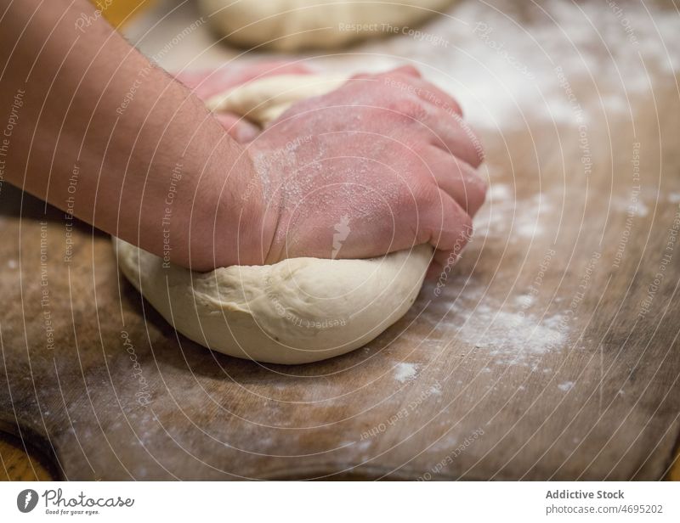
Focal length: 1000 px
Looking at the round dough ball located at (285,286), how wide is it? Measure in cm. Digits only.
15.7
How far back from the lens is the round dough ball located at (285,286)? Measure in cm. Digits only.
51.7
